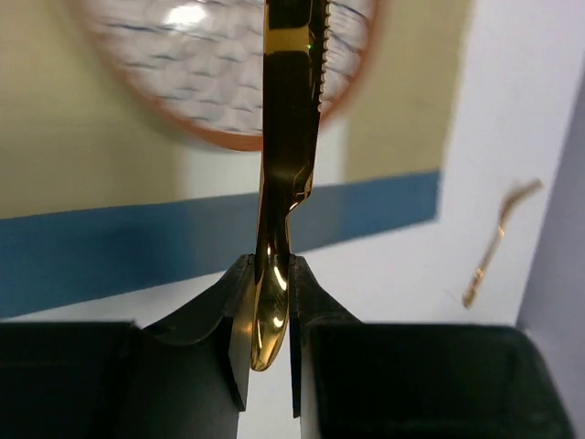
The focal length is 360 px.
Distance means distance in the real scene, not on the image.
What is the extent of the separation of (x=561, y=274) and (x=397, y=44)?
1.824 feet

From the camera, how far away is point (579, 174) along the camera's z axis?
1.894ft

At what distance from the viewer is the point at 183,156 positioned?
0.807 feet

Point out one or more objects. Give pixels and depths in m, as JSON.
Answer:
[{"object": "gold table knife", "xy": [291, 137], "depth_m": 0.117}]

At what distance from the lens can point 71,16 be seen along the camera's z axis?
191 millimetres

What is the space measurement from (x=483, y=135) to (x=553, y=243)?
13.19 inches

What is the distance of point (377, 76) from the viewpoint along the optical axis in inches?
12.45

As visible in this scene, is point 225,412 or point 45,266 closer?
point 225,412

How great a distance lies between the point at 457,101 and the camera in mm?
388

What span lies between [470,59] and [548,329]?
556mm

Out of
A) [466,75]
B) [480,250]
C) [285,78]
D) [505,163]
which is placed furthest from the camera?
[480,250]

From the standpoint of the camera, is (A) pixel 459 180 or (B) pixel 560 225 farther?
(B) pixel 560 225

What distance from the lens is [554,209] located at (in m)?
0.61

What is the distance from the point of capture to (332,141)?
310 mm

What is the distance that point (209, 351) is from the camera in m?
0.06

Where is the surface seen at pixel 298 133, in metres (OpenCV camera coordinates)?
(0.004, -0.029, 0.116)

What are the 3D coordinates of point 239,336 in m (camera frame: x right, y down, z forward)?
(-0.012, 0.029, 0.092)

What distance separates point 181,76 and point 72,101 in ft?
0.21
